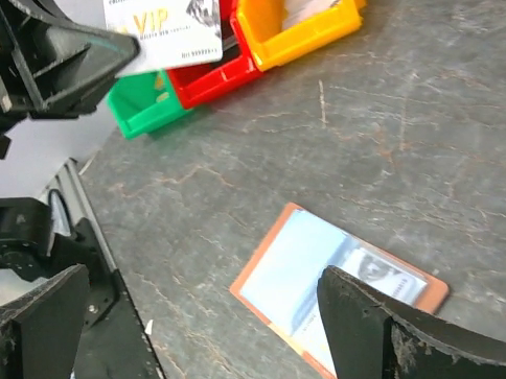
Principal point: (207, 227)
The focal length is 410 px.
Determine the vector, in m, from the camera's origin to the credit card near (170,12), with components along x right, y down, z forward. (-0.023, -0.136, 0.257)
